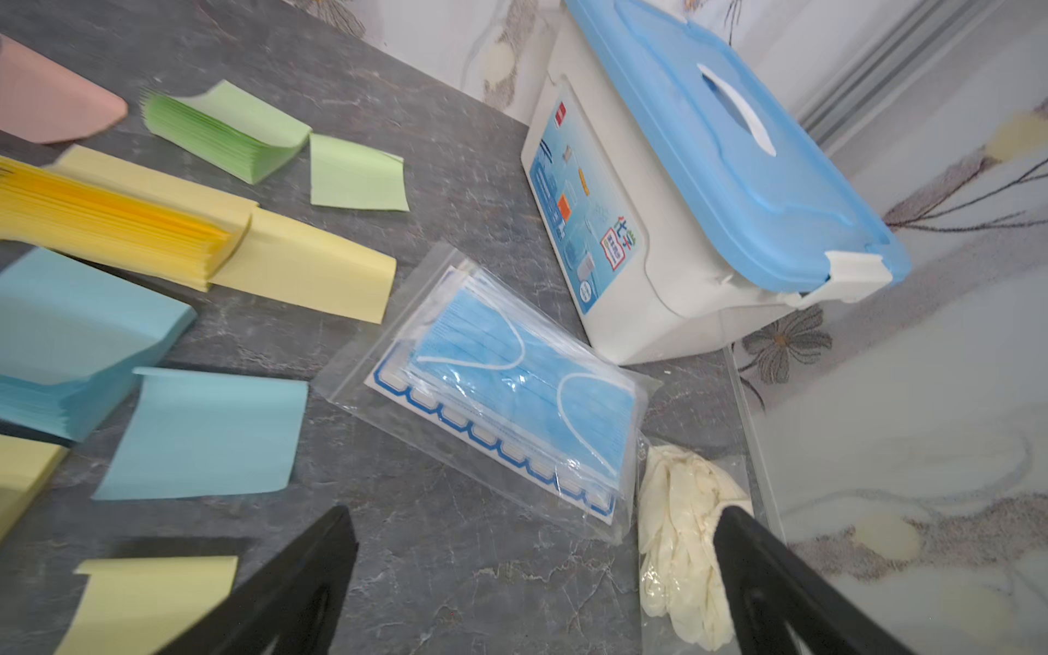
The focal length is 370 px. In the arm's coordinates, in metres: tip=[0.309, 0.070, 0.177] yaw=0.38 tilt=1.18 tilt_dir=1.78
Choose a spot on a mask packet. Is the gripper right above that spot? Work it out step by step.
Mask packet: at (510, 391)
Spot straight below the gripper: (424, 591)
Offset right in the picture ≈ 0.042 m
Offset up in the picture ≈ 0.126 m
Picture right, in the arm's axes = (cos(yaw), sin(yaw)) = (cos(0.38), sin(0.38)) = (0.929, 0.371)
Picture up, in the arm's axes = (-sin(yaw), cos(yaw)) = (-0.371, 0.929)
Move = offset right × picture right + offset up × picture up = 0.042 × (0.929, 0.371) + 0.126 × (-0.371, 0.929) = (-0.008, 0.133) m
Target = tip + move = (0.309, 0.070) + (-0.008, 0.133) = (0.301, 0.203) m
Distance to move = √((-0.008)² + 0.133²) = 0.133 m
Lined up (within 0.02 m)? 0.133 ≥ 0.02, so no
